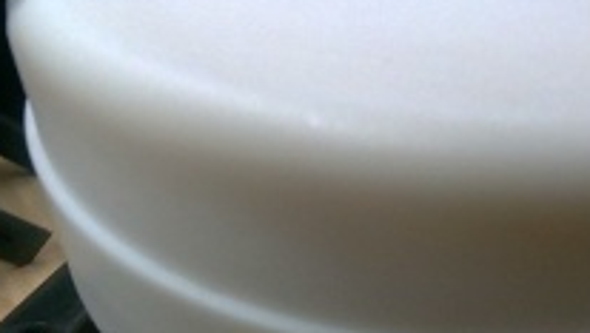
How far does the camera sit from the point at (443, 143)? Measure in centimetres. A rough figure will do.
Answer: 4 centimetres.
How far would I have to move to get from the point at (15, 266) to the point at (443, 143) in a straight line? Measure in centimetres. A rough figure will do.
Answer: 34 centimetres.
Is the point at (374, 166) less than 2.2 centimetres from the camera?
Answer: No.
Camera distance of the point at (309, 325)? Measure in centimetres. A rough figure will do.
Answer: 5 centimetres.
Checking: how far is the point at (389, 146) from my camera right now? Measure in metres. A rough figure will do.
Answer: 0.04 metres.
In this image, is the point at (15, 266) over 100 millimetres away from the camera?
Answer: Yes.
